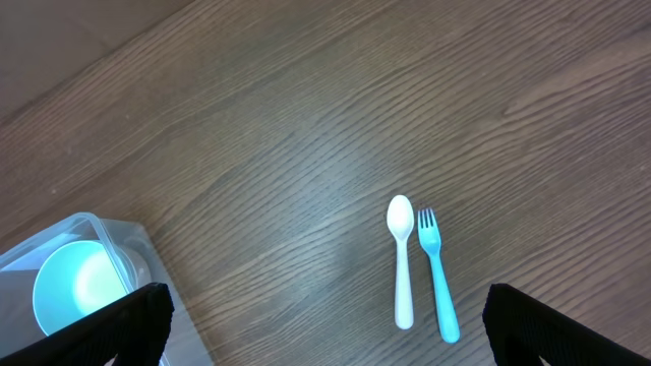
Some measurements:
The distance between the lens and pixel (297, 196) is 43.4 cm.
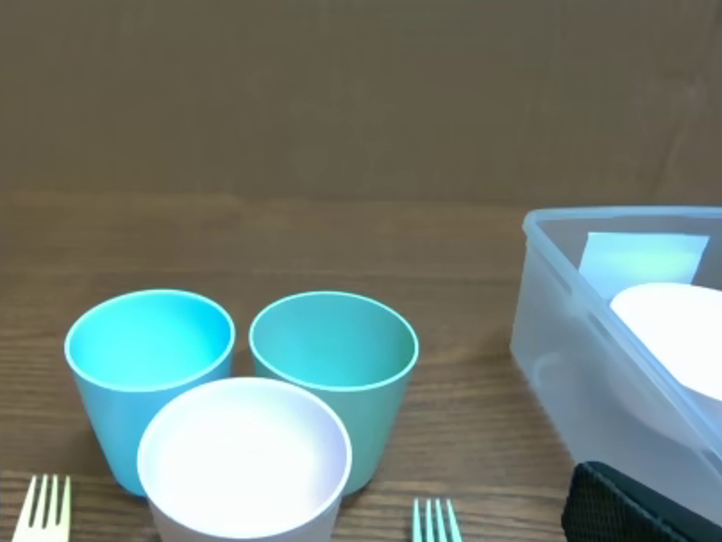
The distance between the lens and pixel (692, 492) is 24.1 cm.
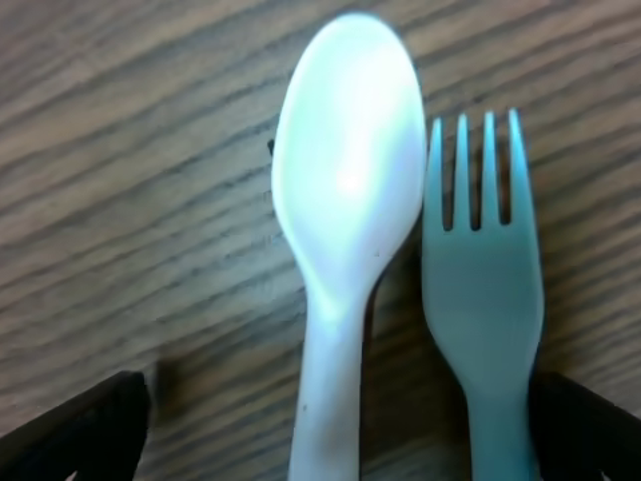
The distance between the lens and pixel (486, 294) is 9.4 cm.
